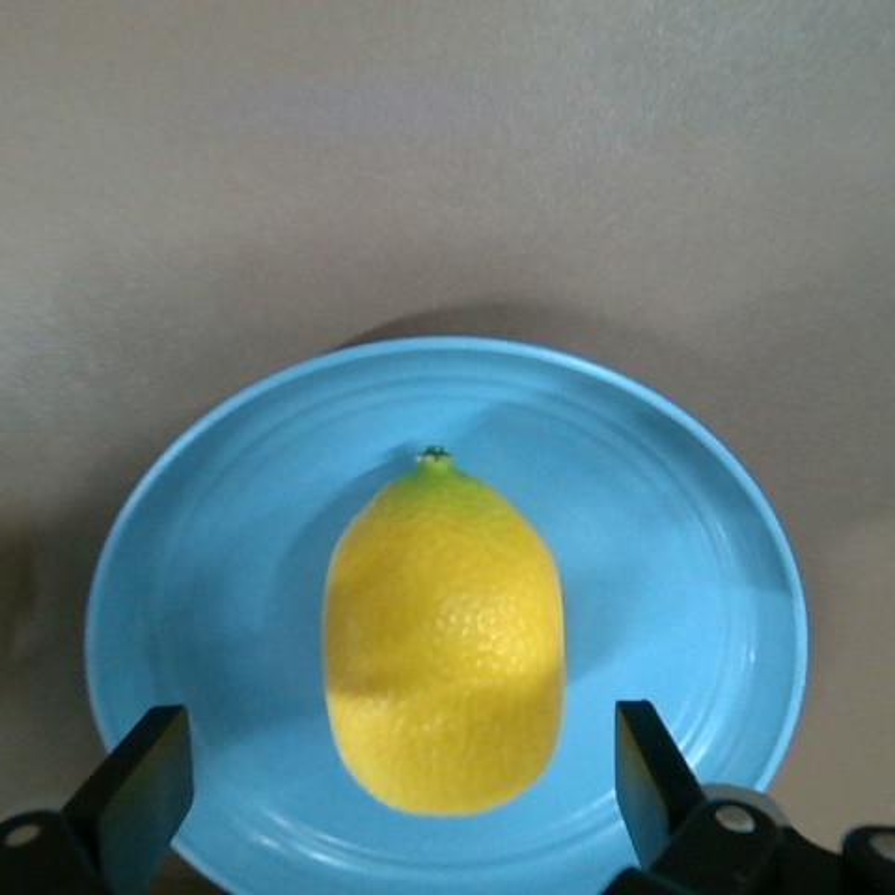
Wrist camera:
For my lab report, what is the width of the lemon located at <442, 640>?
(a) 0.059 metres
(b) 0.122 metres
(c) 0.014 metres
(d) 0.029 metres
a
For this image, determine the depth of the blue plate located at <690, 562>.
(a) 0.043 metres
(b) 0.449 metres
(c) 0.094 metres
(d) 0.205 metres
d
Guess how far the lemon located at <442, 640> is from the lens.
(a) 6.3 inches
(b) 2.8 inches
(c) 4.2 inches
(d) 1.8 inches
a
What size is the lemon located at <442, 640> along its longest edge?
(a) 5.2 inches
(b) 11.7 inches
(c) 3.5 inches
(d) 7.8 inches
c
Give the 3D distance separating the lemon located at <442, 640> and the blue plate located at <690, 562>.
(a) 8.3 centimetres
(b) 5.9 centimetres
a
